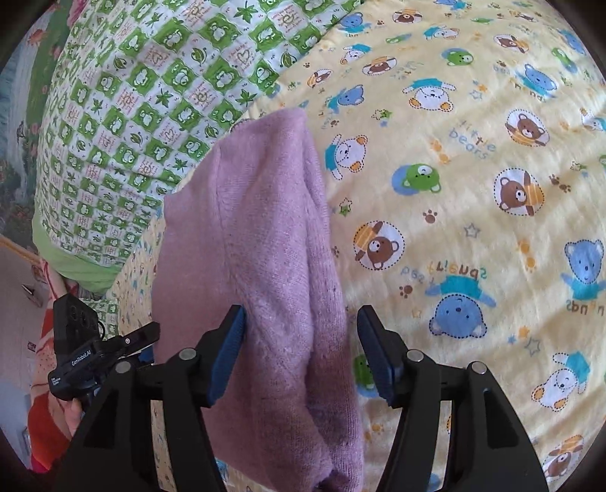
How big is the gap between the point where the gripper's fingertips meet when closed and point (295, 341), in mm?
23

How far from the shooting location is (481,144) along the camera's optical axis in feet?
0.314

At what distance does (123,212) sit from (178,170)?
190 millimetres

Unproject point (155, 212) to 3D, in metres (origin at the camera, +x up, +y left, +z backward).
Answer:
(0.078, 0.302, -0.413)

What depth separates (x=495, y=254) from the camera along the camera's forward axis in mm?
85

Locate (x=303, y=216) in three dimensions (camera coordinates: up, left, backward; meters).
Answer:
(0.019, -0.002, -0.136)

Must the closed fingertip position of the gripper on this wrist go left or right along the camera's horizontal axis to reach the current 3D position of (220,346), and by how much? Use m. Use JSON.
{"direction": "left", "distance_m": 0.033}

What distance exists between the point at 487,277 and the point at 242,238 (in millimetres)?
135

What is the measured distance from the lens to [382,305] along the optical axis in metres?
0.124

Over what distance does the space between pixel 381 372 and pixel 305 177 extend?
0.126 metres

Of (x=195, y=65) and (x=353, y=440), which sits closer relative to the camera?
(x=353, y=440)

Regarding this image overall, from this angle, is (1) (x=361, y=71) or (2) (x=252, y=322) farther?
(1) (x=361, y=71)

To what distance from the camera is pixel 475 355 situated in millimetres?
79

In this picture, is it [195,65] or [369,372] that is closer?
[369,372]

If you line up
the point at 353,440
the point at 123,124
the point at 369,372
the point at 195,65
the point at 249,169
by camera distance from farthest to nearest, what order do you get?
1. the point at 123,124
2. the point at 195,65
3. the point at 249,169
4. the point at 369,372
5. the point at 353,440

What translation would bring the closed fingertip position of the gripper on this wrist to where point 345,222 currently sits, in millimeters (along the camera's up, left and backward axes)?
(54, -28, -20)

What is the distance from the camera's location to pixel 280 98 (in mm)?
234

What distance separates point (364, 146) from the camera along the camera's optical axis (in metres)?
0.143

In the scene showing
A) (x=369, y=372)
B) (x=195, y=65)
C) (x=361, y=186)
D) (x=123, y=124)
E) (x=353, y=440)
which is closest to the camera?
(x=353, y=440)

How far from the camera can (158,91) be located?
221mm

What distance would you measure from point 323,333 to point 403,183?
9.8 cm

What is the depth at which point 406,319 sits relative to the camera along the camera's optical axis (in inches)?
4.36

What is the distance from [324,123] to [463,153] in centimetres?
11.1

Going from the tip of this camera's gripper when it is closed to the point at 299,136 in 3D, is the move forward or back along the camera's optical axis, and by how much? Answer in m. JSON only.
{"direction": "forward", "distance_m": 0.025}

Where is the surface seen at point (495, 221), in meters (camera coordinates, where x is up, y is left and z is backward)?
(0.014, -0.100, -0.088)

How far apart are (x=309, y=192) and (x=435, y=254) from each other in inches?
3.46

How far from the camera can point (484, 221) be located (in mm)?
93
